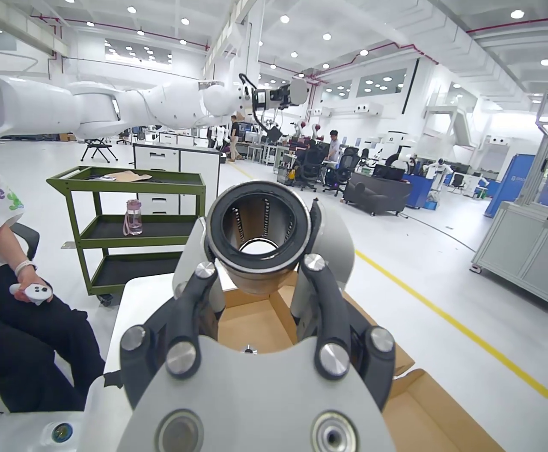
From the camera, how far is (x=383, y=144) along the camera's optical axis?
3.103 meters

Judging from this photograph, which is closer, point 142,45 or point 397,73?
point 397,73

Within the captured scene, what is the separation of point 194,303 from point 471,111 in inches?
251.63

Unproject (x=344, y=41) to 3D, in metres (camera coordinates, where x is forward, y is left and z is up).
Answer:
(4.258, -1.718, 3.885)

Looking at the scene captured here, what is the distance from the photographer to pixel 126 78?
222.40 inches

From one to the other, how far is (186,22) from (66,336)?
21.617 feet

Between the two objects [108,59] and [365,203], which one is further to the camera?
[108,59]

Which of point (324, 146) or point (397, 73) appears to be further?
point (397, 73)

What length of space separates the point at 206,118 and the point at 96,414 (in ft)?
2.113

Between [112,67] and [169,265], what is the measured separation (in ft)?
23.538

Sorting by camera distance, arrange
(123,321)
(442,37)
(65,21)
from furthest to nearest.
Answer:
(65,21) > (442,37) > (123,321)

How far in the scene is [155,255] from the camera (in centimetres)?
150.8

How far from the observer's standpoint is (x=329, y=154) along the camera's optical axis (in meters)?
4.086

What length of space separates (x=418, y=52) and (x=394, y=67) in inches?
25.91

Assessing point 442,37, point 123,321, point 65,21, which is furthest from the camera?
point 65,21

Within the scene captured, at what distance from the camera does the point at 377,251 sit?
2.076 meters

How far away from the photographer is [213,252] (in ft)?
0.335

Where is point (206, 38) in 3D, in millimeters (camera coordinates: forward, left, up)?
(5331, 1644, 4893)

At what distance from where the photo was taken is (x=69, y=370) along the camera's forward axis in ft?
2.108

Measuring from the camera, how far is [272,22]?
13.152ft

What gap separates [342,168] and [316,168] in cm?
49.6

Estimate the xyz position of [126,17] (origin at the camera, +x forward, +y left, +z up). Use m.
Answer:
(4.543, 3.427, 4.915)

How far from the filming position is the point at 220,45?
14.734 ft
